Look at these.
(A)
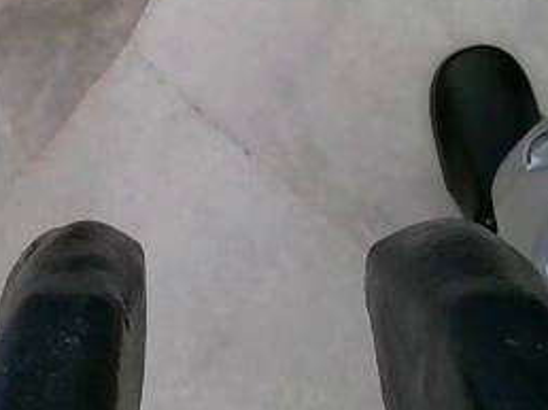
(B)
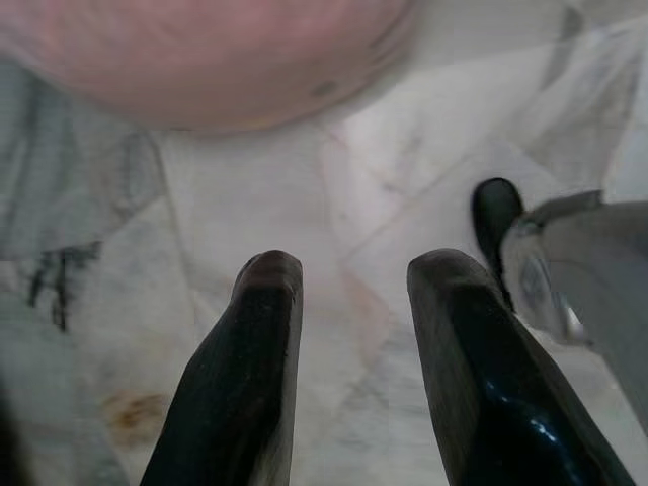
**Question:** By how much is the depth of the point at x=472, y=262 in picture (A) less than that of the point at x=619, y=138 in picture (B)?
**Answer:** 454 millimetres

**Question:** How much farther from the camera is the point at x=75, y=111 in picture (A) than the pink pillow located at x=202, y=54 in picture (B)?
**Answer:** 288 millimetres

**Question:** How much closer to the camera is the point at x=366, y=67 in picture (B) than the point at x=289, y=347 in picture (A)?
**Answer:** 186 millimetres

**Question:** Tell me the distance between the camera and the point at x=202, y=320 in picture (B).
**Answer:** Roughly 703 millimetres

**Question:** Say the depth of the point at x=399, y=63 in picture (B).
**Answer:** Roughly 575 millimetres

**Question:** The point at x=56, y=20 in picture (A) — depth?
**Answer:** Roughly 633 millimetres

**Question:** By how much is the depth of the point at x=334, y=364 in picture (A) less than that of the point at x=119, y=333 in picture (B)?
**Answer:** 129 millimetres

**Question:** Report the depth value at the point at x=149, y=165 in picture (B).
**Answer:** Roughly 680 millimetres

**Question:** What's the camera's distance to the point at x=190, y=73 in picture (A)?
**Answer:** Roughly 627 millimetres

